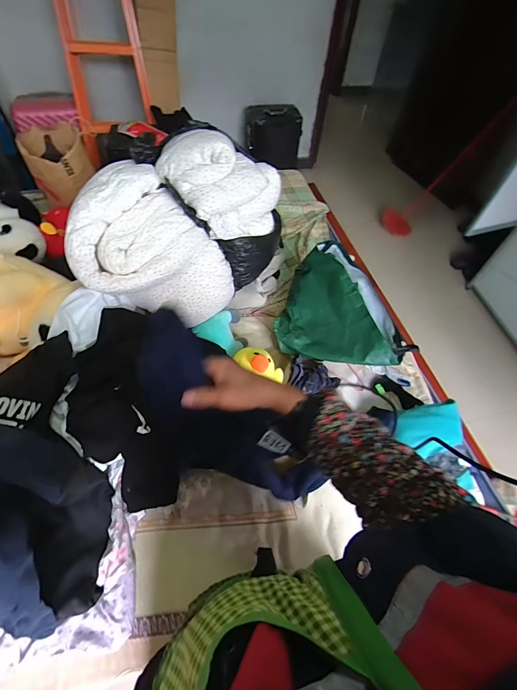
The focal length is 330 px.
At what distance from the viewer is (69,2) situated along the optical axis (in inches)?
57.66

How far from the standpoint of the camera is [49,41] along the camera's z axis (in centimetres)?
179.1

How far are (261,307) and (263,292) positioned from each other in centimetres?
5.3

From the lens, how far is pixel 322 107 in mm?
2146

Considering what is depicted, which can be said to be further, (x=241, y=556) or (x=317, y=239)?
(x=317, y=239)

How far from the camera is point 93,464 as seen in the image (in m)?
0.754

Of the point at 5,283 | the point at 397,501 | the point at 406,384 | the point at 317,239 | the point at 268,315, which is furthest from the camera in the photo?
the point at 317,239

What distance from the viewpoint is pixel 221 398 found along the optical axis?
0.413 m

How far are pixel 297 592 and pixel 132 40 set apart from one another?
2.093m

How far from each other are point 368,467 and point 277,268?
93.4cm

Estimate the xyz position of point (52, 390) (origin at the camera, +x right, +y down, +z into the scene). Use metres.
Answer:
(-0.491, 0.109, 0.778)

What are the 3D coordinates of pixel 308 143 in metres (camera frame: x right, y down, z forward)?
(0.351, -1.406, 2.285)

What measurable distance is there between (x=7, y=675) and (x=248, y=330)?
92.9 cm

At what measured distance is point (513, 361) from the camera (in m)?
2.004

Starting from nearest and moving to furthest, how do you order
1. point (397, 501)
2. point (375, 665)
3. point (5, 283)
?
point (375, 665)
point (397, 501)
point (5, 283)

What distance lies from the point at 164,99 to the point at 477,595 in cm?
230.8

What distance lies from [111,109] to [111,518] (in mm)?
2155

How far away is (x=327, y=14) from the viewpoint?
6.144ft

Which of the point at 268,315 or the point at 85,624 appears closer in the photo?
the point at 85,624

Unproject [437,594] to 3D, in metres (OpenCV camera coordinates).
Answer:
(0.121, 0.168, 0.221)

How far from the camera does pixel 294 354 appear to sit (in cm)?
99.6

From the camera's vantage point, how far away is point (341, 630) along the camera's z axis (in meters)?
0.239

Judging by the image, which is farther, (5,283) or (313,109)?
(313,109)
